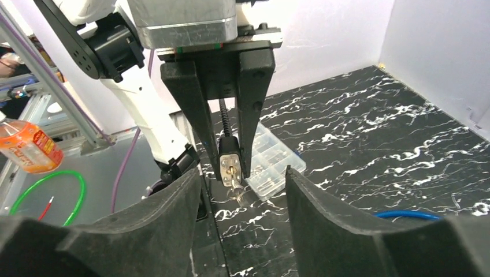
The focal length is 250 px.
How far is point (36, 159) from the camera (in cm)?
68.8
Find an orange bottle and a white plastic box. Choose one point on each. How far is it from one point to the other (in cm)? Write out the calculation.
Orange bottle: at (28, 146), depth ≈ 65.5 cm
White plastic box: at (273, 156), depth ≈ 62.4 cm
Difference in the image plane ≈ 64.3 cm
Depth difference = 65.5 − 62.4 = 3.1 cm
Total distance = √(difference in the image plane² + depth difference²) = √(64.3² + 3.1²) = 64.4 cm
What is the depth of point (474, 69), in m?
0.628
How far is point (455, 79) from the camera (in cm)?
68.1
